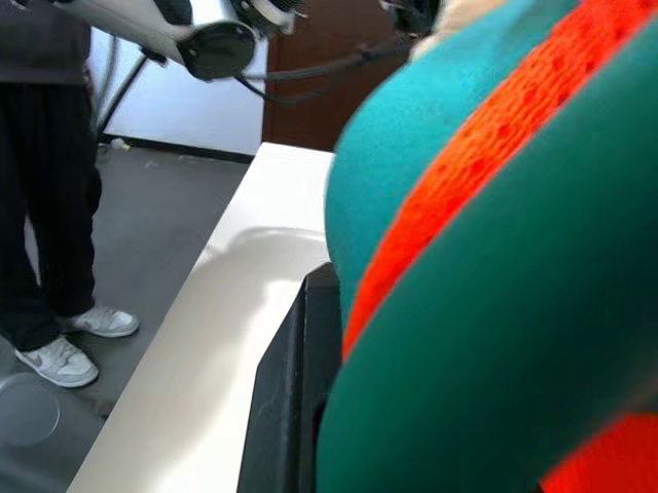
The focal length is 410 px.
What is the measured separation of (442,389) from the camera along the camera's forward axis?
4.5cm

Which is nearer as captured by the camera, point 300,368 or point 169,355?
point 300,368

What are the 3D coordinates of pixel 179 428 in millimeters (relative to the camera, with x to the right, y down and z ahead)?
(-86, 109, 240)

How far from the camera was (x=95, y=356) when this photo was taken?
1.192 metres

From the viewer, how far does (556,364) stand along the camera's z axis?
0.043m

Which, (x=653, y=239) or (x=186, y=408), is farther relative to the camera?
(x=186, y=408)

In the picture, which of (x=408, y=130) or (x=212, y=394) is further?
(x=212, y=394)

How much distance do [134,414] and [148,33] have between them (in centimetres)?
27.1

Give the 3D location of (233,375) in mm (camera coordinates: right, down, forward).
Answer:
(-63, 91, 284)

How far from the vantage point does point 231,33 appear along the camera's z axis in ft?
1.072

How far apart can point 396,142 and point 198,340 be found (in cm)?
27.5

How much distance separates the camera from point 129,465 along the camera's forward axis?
0.219m

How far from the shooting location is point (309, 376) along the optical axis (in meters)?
0.063

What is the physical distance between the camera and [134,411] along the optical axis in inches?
9.61

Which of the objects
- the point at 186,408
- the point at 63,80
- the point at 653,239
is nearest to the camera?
the point at 653,239

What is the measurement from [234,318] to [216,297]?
3.1cm

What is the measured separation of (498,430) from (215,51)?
1.168 feet

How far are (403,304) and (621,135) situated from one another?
0.091ft

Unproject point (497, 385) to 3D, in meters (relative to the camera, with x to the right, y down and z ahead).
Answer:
(0.019, 0.015, 0.044)

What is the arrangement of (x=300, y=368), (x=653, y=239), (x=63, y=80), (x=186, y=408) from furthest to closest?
(x=63, y=80)
(x=186, y=408)
(x=300, y=368)
(x=653, y=239)

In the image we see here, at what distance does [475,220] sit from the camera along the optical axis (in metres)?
0.045

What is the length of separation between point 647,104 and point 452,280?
0.025m

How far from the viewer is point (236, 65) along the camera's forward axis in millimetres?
354
